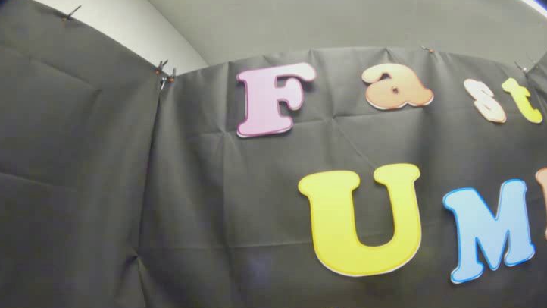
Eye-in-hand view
Is it the case that point (209,93) lies farther from the camera than point (400,95)? Answer in JSON.
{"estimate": true}
Is it the case that point (89,202) lies farther from the camera than point (173,26)? Answer in JSON.
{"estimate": false}
Is it the case that point (176,304) lies farther from the camera than point (229,128)? Answer in JSON.
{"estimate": false}
Compute the depth of point (251,109) in camera coordinates. Use cm. Answer in JSON.
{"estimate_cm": 90.4}
